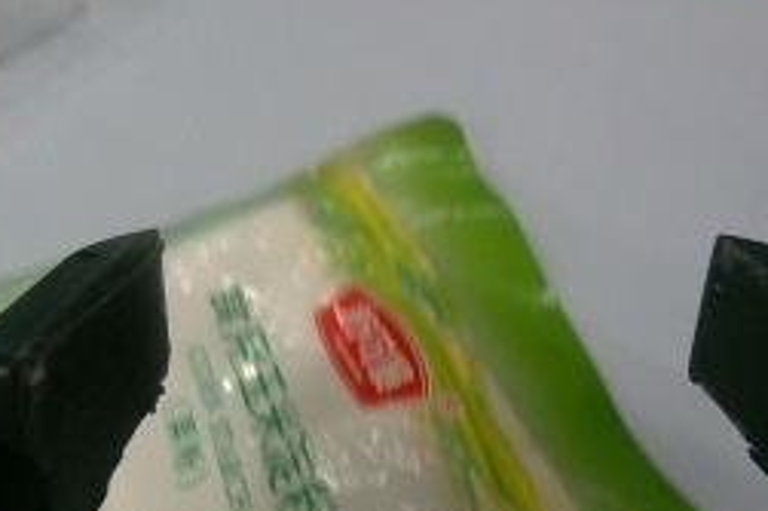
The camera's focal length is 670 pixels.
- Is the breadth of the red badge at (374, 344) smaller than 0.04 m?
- Yes.
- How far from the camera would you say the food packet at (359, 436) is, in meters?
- Roughly 0.147 m.
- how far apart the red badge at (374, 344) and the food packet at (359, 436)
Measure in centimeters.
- Roughly 2.4 cm.
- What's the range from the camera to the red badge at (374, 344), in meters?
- Roughly 0.163 m.
